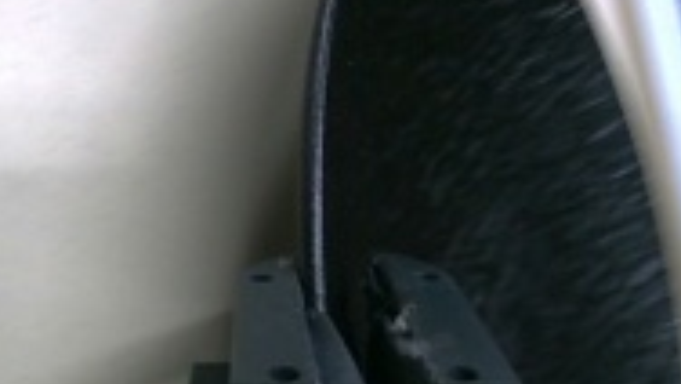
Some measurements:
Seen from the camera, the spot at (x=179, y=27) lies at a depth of 127 mm.
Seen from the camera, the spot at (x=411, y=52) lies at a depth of 178 mm.
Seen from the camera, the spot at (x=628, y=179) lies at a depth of 236 mm.
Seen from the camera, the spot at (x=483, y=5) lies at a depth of 198 mm.
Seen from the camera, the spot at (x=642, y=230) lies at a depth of 239 mm.
